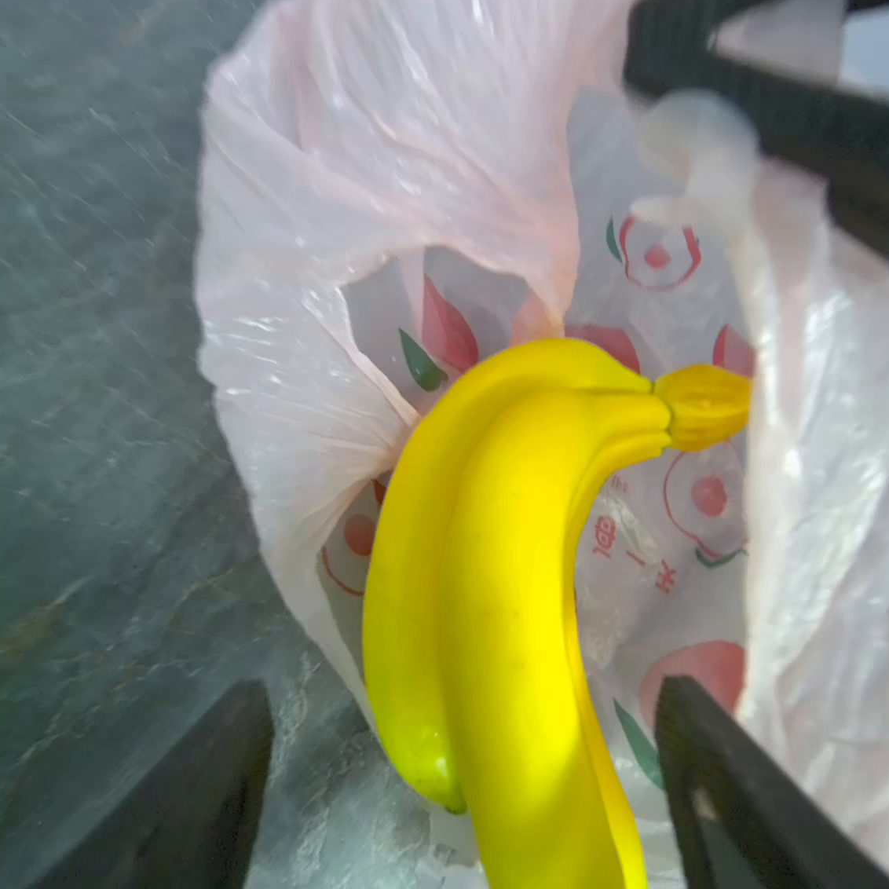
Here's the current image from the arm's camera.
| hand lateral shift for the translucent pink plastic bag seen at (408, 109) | left 10 mm |
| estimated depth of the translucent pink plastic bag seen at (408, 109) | 116 mm |
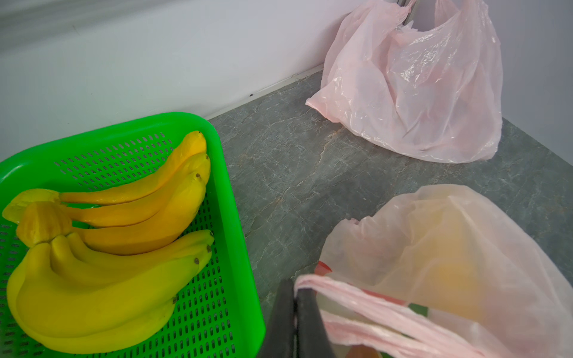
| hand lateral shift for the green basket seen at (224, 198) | left 66 mm |
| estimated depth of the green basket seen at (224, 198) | 207 mm |
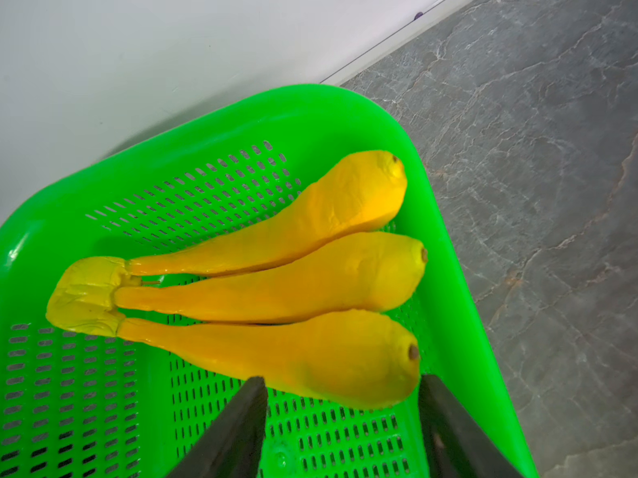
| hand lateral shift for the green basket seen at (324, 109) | left 6 mm |
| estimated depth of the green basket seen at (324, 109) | 130 mm |
